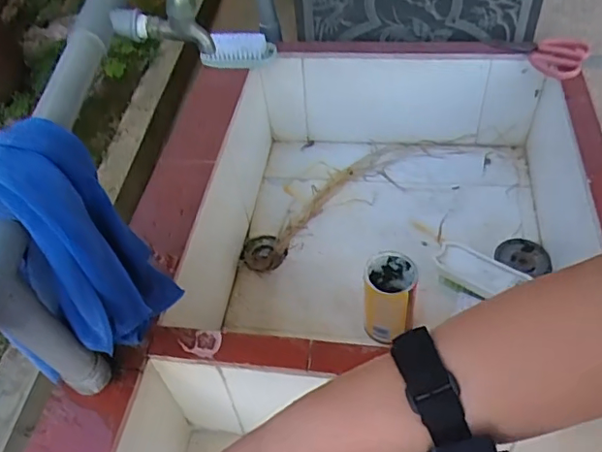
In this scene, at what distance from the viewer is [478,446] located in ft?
0.938

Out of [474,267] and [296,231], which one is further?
[296,231]

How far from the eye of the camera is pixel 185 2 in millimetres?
507

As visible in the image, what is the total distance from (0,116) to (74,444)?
1673 mm

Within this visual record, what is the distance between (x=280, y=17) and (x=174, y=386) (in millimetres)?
611

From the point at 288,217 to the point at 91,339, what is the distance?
439 millimetres

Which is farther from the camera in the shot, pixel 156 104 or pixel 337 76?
pixel 156 104

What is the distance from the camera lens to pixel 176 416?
2.113 feet

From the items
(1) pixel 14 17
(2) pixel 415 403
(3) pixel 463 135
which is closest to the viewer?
(2) pixel 415 403

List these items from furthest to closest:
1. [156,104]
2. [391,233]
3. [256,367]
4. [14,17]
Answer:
[14,17], [156,104], [391,233], [256,367]

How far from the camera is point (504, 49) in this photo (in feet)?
2.691

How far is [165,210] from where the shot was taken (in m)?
0.657

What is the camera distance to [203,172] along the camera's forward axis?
695 mm

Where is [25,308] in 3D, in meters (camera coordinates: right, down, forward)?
(-0.203, 0.061, 0.403)

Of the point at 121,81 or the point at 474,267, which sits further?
the point at 121,81

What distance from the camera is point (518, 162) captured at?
914 mm

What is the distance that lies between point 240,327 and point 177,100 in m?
1.515

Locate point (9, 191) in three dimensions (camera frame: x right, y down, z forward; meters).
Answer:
(-0.200, -0.024, 0.375)

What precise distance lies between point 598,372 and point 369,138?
71.8cm

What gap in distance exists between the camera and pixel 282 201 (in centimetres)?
89.0

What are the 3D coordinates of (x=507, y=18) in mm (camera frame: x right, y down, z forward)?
(331, -332, 876)

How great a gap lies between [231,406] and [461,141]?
1.971ft

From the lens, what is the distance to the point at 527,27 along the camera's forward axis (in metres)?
0.896
